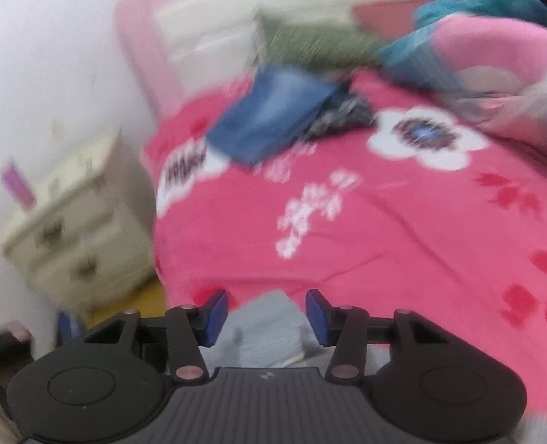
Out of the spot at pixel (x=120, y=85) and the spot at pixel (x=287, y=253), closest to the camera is the spot at pixel (x=287, y=253).
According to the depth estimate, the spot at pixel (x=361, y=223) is 33.2 centimeters from the camera.
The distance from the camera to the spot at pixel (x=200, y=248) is 37.1 centimeters.
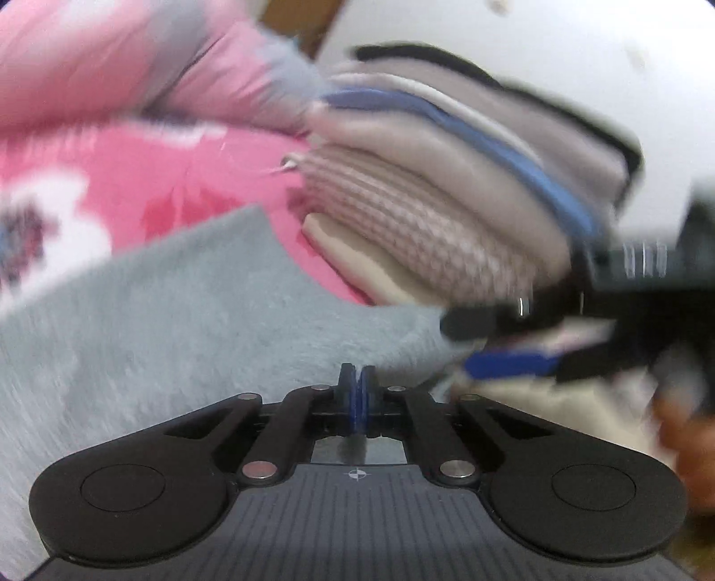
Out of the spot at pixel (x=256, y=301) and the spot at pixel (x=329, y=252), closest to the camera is the spot at pixel (x=256, y=301).
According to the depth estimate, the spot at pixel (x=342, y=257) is 32.1 centimeters from the camera.
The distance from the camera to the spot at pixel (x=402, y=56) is 24.8 centimeters.
